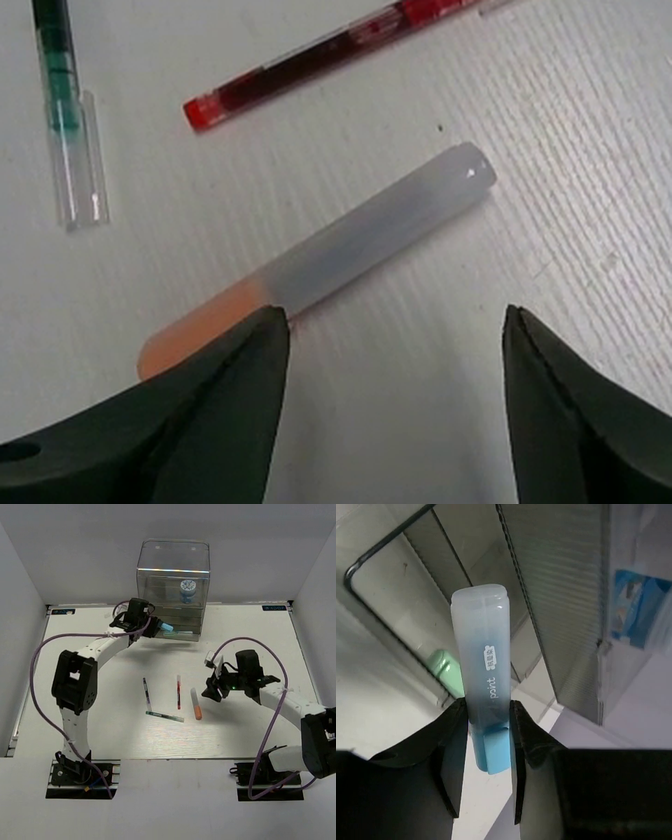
The off-center distance of the red pen at 388,28 from the gripper centerline is 6 millimetres to the left.
The separation between the fingertips and the green pen at 54,14 measures 169 millimetres.
In this image, the depth of the red pen at 388,28 is roughly 223 millimetres.
